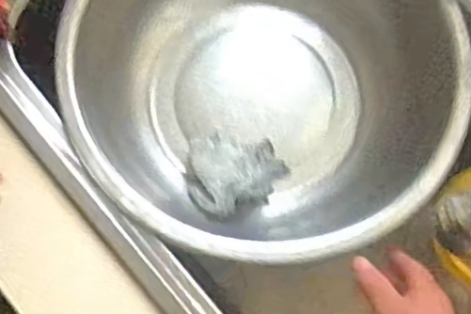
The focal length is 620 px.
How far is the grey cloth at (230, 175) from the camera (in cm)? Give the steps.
Endpoints: (184, 174), (289, 174)
Real size ≈ 11.0 cm
Apparent size = 289 − 184 = 105 px
Distance from the camera = focal length × real size ÷ apparent size = 620 × 11.0 ÷ 105 = 65.0 cm
